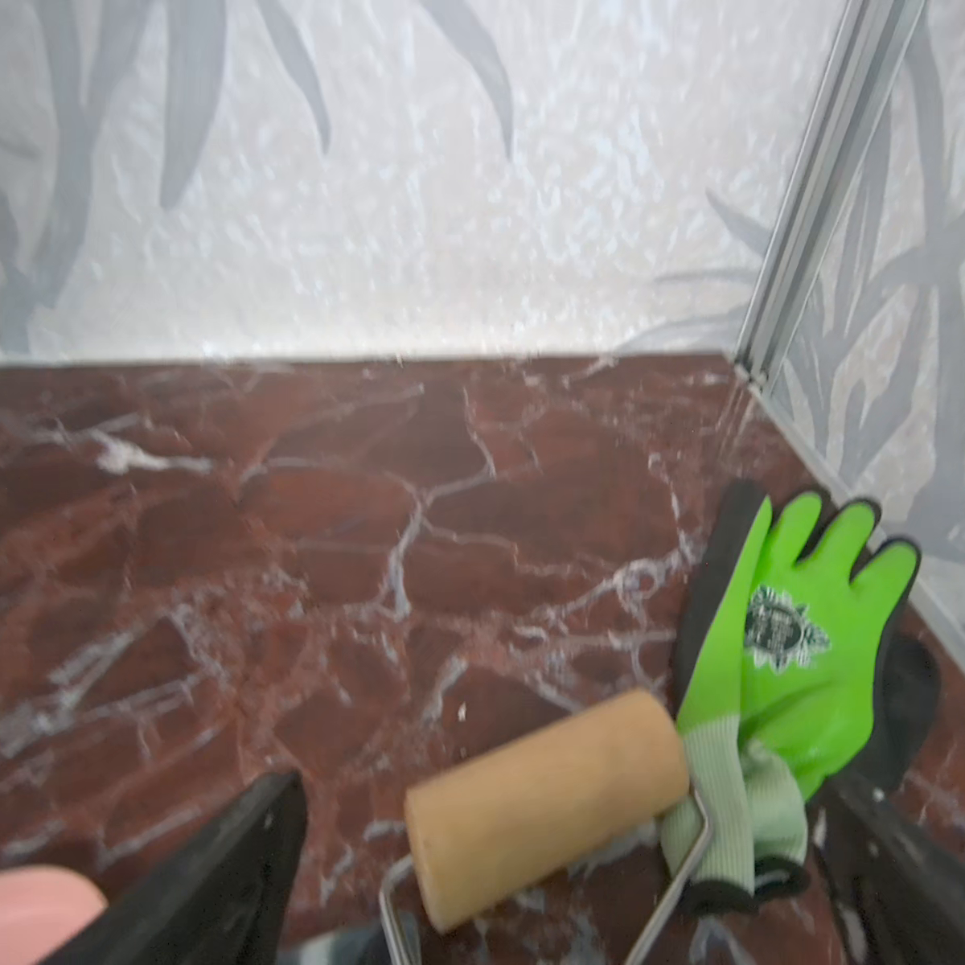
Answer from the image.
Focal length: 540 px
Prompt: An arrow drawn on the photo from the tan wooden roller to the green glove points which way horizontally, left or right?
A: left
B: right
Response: B

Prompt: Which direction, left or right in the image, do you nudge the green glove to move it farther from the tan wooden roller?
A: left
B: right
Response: B

